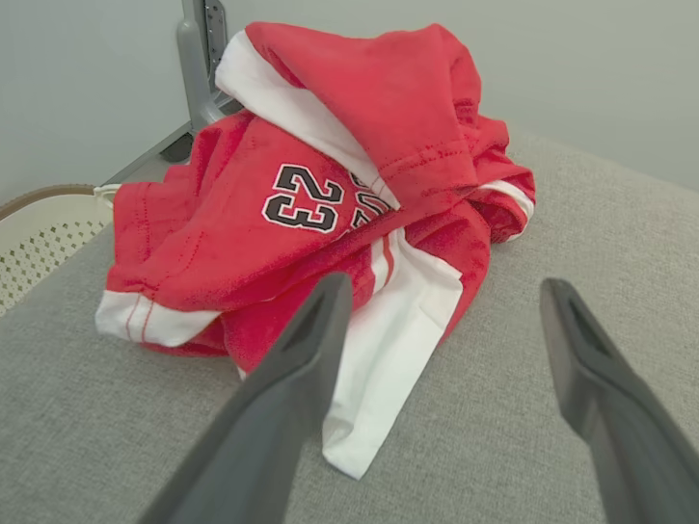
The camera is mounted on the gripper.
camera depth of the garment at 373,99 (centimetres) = 20
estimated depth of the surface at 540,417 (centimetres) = 22
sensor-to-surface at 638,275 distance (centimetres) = 29
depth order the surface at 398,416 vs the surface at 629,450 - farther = surface at 398,416
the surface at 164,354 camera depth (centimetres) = 24
